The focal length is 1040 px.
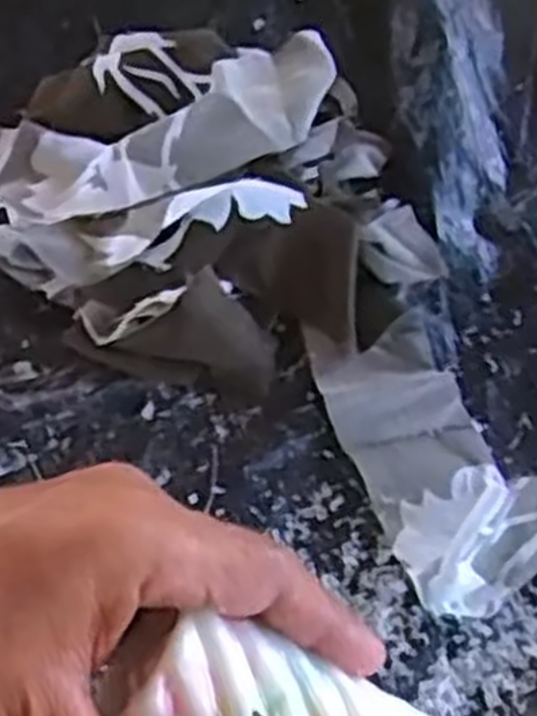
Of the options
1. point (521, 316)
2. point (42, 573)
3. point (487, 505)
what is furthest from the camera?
point (521, 316)

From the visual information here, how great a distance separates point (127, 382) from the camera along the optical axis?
0.555 m

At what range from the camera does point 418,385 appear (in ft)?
1.795

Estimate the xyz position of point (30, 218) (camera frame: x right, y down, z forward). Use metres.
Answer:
(-0.132, -0.077, 0.571)

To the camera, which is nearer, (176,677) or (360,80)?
(176,677)

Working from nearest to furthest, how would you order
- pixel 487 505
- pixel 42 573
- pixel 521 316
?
pixel 42 573 → pixel 487 505 → pixel 521 316

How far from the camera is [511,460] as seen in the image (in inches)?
21.71

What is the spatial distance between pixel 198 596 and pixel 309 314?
309mm

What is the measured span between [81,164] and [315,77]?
0.460 feet

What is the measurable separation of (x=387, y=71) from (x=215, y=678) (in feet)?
1.445

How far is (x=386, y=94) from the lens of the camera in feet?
2.003

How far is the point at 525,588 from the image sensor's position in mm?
531

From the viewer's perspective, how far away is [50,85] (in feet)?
1.964

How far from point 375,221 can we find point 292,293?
0.192 feet

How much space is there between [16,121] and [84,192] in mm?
73

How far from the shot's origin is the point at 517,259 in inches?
22.89

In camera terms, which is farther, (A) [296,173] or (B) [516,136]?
(B) [516,136]

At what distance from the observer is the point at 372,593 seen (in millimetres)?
531

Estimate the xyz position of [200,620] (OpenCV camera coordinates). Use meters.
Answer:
(-0.017, 0.067, 0.270)

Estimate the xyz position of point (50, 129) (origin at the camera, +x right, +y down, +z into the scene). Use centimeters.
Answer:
(-12.5, -13.2, 59.2)

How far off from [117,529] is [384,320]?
331 millimetres

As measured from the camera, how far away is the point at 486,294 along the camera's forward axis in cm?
58.0
